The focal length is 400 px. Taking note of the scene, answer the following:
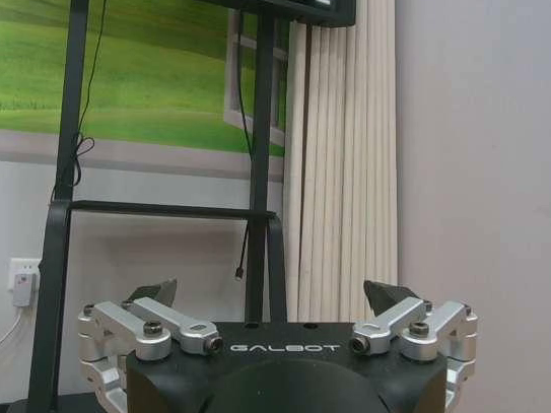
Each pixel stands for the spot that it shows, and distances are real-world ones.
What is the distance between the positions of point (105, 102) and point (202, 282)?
0.597 metres

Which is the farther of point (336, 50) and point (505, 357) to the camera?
point (336, 50)

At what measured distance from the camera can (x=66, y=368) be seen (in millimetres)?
1048

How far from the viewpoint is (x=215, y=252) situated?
1.210 metres

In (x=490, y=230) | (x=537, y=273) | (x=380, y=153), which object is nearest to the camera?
(x=537, y=273)

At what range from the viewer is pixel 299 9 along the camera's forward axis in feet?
3.524

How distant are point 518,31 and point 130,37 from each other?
40.33 inches

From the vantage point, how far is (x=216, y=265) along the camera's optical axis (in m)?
1.211

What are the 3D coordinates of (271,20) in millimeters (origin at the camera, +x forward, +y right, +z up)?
(1165, -12, 554)

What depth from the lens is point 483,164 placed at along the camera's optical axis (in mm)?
1046

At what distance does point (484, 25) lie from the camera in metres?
1.055

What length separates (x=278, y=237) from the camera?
102.8cm

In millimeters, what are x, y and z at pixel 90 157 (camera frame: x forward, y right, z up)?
(1081, -519, 137)

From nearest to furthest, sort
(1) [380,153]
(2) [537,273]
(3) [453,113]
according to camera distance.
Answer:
(2) [537,273] → (3) [453,113] → (1) [380,153]

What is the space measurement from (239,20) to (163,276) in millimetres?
833

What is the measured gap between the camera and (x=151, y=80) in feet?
3.757

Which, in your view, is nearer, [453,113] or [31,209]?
[31,209]

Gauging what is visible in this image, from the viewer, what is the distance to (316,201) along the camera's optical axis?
1178 mm

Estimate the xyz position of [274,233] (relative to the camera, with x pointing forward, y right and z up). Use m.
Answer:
(1.024, -0.004, -0.070)

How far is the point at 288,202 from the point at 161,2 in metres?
0.715

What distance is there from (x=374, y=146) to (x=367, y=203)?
0.593 feet

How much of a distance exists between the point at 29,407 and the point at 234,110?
921 millimetres

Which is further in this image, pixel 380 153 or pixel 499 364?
pixel 380 153
